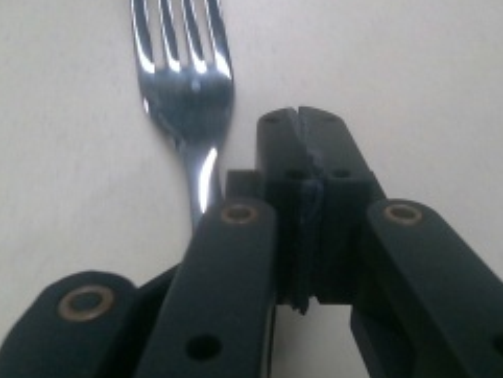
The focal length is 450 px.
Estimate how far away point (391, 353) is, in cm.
7.5
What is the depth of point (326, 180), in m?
0.083
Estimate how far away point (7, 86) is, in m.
0.113
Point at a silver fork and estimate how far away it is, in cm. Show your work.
Pixel: (186, 90)
Opposite edges: (141, 84), (230, 75)
Apparent size = √((230 − 141)² + (84 − 75)²) = 89 px
Actual size ≈ 2.3 cm
Distance = focal length × actual size ÷ apparent size = 450 × 2.3 ÷ 89 = 11.6 cm
